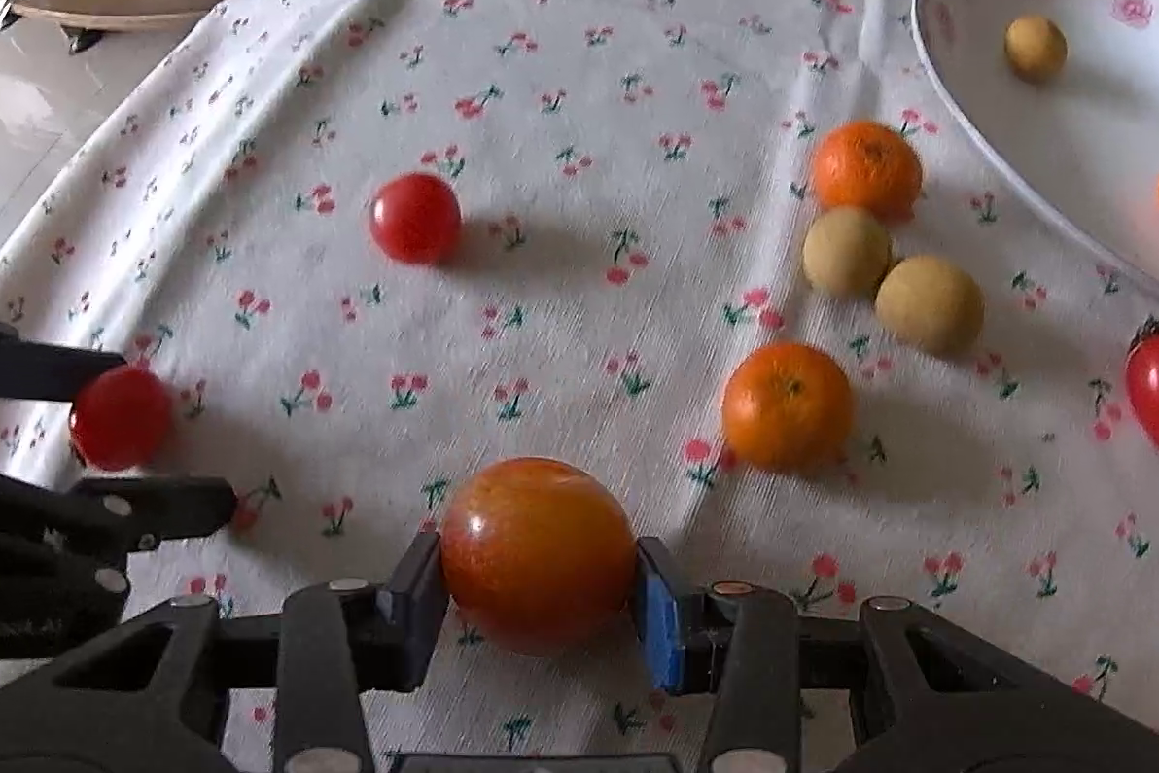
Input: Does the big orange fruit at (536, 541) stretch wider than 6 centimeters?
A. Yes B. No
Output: B. No
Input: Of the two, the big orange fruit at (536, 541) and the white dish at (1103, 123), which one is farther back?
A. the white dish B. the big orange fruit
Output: A. the white dish
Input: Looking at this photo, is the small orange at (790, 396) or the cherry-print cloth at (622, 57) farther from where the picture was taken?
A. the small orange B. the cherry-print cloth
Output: B. the cherry-print cloth
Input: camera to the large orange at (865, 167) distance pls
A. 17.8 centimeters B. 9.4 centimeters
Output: A. 17.8 centimeters
